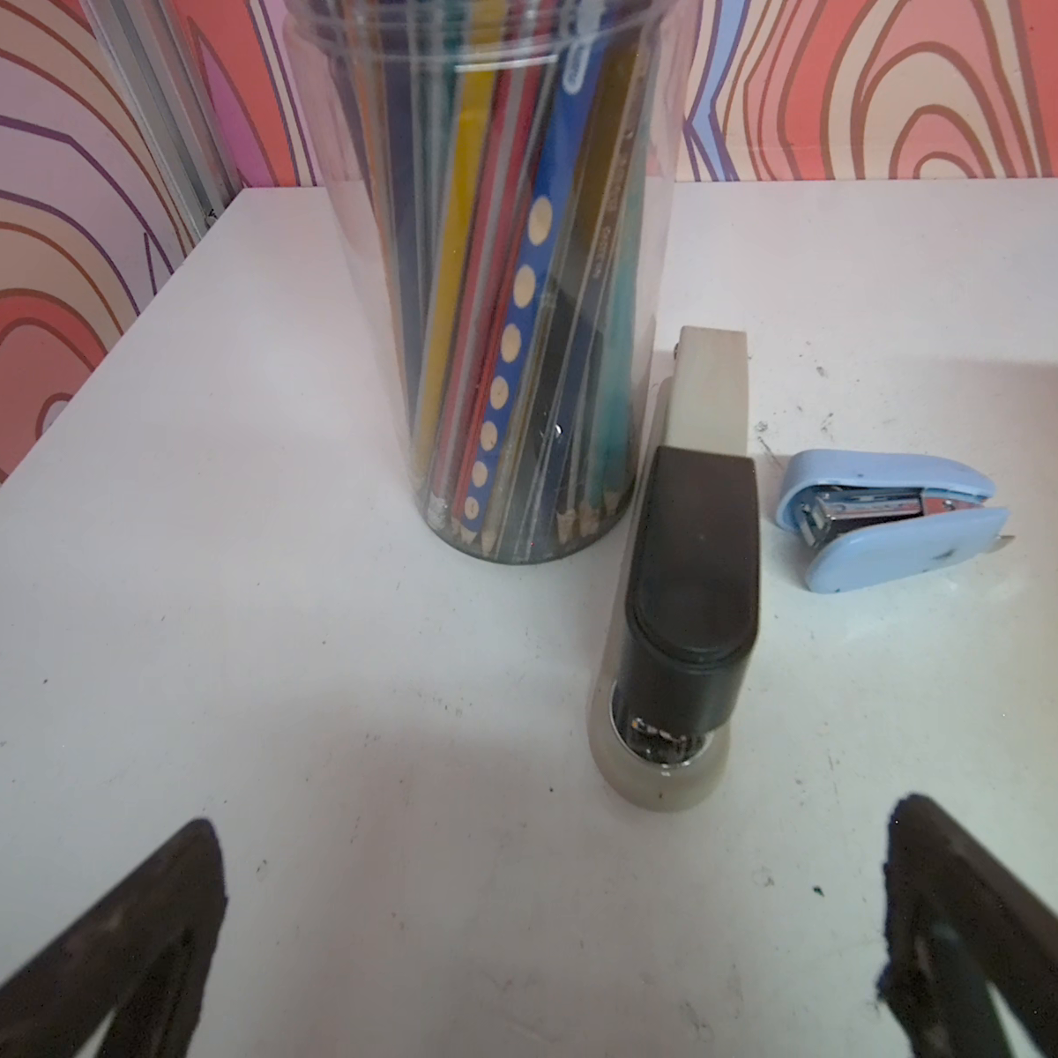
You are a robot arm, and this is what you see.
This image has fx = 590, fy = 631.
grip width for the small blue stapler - 4 centimetres.
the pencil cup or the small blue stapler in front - The pencil cup.
